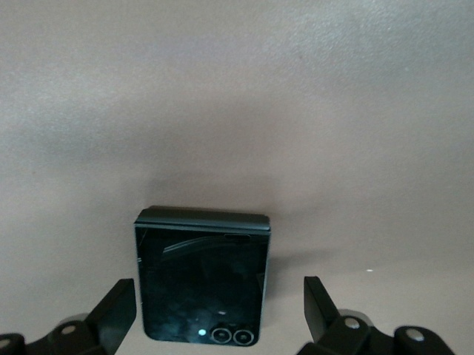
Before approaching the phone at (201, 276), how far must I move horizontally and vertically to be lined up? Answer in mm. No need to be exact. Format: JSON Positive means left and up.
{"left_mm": 10, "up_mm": 6}
